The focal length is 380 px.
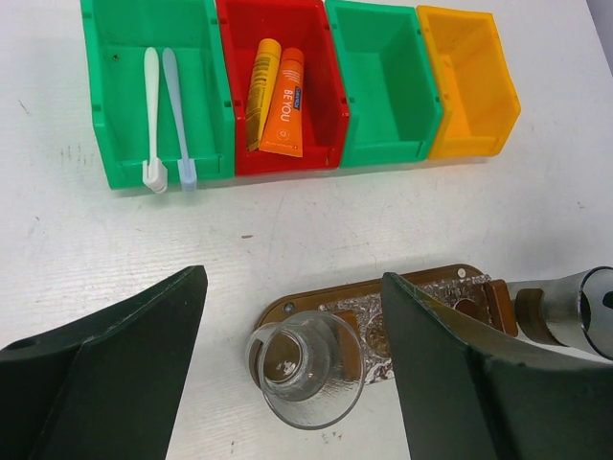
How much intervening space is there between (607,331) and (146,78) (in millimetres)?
504

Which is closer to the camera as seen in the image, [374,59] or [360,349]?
[360,349]

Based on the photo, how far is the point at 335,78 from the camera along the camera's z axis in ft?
1.302

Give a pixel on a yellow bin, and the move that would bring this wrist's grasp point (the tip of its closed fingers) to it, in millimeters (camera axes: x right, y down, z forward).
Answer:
(469, 81), offset (239, -233, 379)

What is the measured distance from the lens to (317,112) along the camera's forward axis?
44.2cm

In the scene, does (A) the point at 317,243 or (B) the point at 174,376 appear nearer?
(B) the point at 174,376

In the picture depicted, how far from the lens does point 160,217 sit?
39.2 centimetres

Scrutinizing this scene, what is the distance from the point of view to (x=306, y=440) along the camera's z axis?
1.282ft

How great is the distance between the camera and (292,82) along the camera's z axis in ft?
1.391

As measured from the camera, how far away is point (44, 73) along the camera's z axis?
0.385 metres

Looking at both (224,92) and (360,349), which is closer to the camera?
(360,349)

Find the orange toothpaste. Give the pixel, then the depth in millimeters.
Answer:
(284,105), 410 millimeters

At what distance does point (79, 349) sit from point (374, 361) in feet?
0.969

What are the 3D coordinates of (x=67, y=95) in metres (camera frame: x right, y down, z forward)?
(-0.247, -0.145, 0.387)

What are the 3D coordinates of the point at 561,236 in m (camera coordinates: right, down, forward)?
(0.385, 0.003, 0.557)

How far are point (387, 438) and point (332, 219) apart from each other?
25.4 cm

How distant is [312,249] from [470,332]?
0.351 meters

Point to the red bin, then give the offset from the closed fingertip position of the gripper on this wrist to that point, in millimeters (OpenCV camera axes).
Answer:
[326,86], offset (29, -179, 264)

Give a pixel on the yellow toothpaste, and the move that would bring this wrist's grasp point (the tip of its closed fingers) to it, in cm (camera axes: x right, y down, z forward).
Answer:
(261,88), offset (-4.2, -17.8, 26.6)

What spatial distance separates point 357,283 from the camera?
1.372 ft

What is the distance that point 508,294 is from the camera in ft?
1.227
